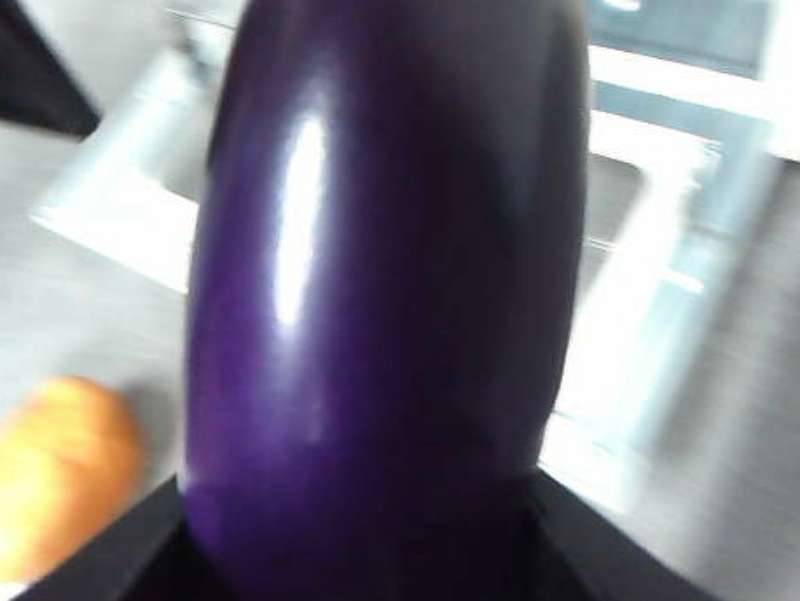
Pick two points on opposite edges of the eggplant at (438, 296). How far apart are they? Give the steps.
Real size ~ 4.3 cm
Edge pixels: (193, 274), (572, 308)
Apparent size = sqrt((572 - 193)**2 + (308 - 274)**2) = 381 px
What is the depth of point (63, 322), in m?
0.424
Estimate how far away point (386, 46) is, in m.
0.076
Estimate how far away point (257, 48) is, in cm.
8.1
